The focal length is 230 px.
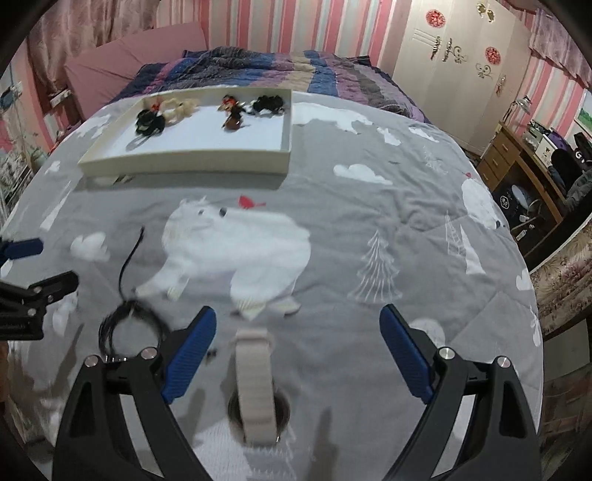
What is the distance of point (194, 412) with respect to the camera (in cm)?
12.0

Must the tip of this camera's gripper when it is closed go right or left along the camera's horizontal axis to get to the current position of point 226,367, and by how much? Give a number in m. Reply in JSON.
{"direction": "left", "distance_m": 0.053}

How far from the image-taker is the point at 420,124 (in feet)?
1.446

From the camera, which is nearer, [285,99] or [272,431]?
[272,431]

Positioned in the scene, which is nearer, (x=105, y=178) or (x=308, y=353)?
(x=308, y=353)

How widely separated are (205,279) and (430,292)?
0.217 metres

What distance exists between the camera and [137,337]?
143 mm

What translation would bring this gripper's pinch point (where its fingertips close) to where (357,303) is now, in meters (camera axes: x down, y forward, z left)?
(0.016, 0.059, -0.052)

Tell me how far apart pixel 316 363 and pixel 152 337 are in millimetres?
134

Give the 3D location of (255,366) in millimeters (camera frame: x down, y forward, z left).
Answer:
(72, 118, 24)

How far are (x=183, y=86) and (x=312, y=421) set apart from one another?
1.548m

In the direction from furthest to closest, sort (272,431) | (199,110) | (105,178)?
(199,110), (105,178), (272,431)

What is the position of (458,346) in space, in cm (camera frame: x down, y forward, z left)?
(10.4, 16.9, -16.3)

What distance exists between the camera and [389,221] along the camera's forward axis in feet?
0.810

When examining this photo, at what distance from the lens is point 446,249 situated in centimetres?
23.5

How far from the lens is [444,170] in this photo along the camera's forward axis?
1.096ft

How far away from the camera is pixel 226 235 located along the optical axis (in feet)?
0.689

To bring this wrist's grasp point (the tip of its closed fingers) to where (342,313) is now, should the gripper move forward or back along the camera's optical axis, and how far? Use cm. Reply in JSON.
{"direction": "forward", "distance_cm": 5.2}

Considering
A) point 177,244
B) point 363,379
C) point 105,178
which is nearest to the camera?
point 363,379

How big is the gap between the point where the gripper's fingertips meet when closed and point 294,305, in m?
0.054

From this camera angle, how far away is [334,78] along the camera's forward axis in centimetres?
123.0

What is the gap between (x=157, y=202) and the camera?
0.223 metres

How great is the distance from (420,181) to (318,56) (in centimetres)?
241.5

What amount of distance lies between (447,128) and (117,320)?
9.900ft

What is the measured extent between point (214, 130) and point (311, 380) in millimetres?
358

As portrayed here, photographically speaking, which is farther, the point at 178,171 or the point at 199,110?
the point at 199,110

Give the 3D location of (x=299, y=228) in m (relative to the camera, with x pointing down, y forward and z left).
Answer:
(-0.014, 0.225, -0.003)
